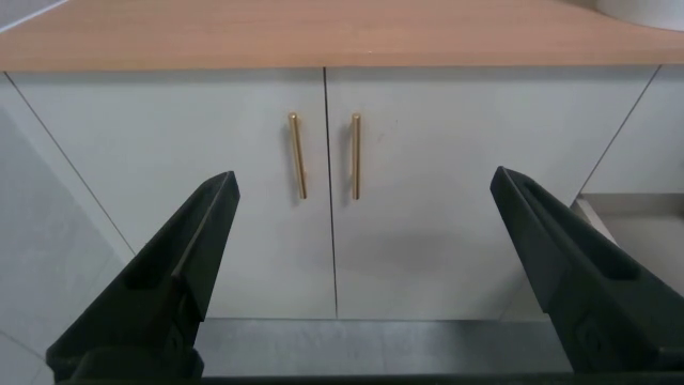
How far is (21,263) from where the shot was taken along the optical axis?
474mm

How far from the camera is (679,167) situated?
19.20 inches

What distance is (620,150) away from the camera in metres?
0.47

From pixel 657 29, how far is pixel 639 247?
41.8 centimetres

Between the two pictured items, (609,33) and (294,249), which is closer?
(609,33)

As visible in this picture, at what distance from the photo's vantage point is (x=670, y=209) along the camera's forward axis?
70.1 centimetres

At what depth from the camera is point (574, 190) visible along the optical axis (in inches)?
20.31

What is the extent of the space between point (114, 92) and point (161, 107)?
5.4 cm

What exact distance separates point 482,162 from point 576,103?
0.416 feet

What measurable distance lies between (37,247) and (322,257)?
426 millimetres

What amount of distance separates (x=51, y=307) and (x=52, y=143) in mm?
253

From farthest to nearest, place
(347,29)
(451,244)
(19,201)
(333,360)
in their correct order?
(333,360) → (451,244) → (19,201) → (347,29)

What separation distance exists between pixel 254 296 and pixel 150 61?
0.50m

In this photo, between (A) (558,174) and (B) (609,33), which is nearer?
(B) (609,33)

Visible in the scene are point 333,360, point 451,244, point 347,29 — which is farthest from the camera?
point 333,360

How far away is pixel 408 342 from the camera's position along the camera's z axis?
2.840 ft

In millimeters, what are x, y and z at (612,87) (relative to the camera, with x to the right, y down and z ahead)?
(316, -128, 399)

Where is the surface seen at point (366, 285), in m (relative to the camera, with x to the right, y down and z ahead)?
(0.048, 0.174, 0.691)

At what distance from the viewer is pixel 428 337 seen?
87.4 cm

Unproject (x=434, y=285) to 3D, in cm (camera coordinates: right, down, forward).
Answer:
(18.6, 17.6, 69.4)

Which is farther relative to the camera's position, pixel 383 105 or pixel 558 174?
pixel 558 174

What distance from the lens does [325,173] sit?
1.601 ft

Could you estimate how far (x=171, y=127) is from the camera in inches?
17.27
